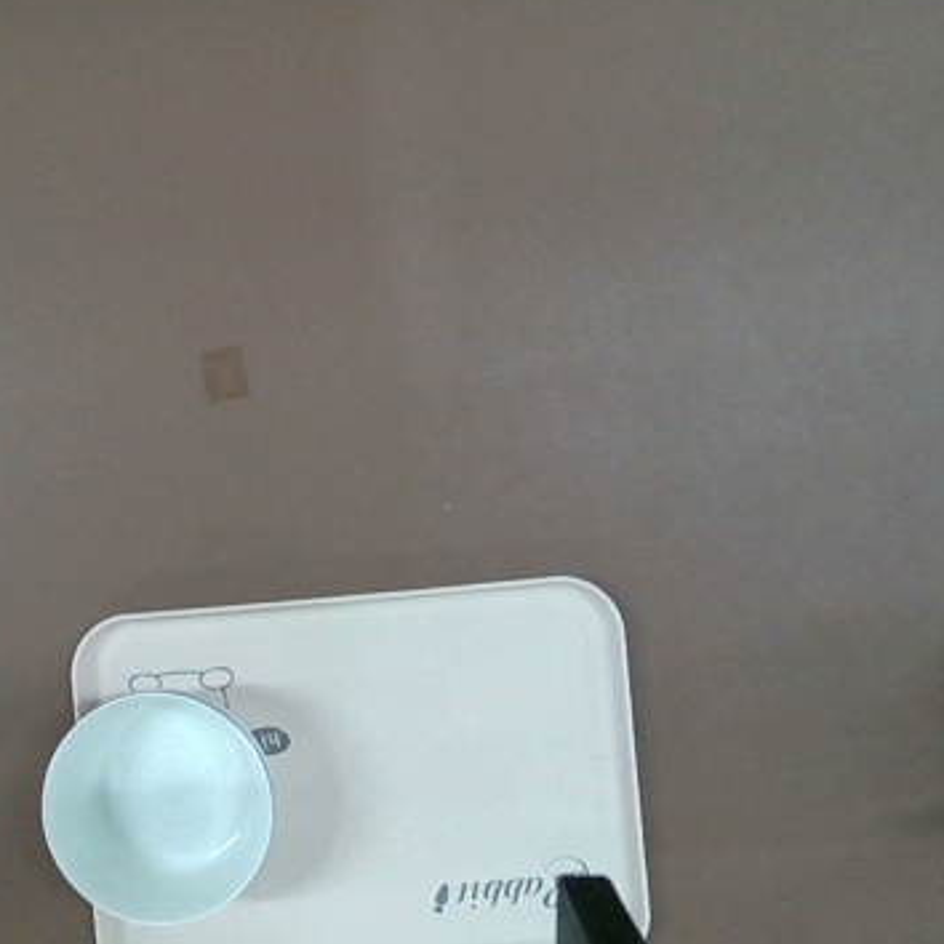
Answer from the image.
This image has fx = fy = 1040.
If this picture were projected onto a translucent screen, which side would the light blue cup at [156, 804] be on for someone watching from behind it: left or right?
Right
Is the left half of the image free of the light blue cup?
No
